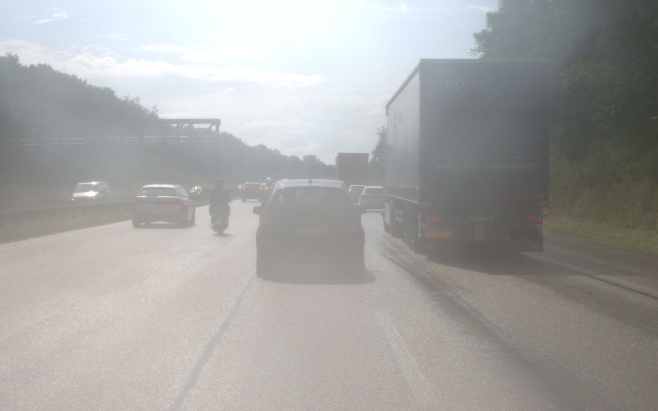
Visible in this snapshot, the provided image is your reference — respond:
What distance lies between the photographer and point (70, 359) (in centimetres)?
1052

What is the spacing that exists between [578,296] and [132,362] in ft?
26.8

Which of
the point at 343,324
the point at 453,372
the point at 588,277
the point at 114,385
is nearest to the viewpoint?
the point at 114,385

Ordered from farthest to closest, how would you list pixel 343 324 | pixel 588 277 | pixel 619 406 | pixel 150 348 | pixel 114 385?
pixel 588 277, pixel 343 324, pixel 150 348, pixel 114 385, pixel 619 406

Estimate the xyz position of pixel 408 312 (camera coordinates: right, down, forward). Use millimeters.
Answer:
(946, 1267, 14590)

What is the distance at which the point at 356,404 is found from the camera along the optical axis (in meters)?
8.61

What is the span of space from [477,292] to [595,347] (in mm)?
5961

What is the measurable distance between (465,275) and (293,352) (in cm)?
969

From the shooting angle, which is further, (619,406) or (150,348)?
(150,348)

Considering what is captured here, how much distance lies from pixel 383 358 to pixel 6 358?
10.8 feet

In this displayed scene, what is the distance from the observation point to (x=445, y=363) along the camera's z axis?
10.4 meters

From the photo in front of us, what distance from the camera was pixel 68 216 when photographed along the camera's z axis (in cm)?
4244

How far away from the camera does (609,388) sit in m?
9.22

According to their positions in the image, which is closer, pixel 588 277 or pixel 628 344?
pixel 628 344

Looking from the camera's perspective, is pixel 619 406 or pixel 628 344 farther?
pixel 628 344

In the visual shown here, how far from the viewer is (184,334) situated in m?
12.3

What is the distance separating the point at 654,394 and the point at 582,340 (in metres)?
2.97

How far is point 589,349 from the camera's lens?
1135 cm

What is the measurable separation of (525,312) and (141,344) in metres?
5.11

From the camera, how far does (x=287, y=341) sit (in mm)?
11821

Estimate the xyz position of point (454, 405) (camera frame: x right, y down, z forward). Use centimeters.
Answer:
(87, 139, 851)

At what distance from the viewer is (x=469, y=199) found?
2385cm

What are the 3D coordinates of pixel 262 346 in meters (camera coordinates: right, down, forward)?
(-0.62, 1.31, 11.40)
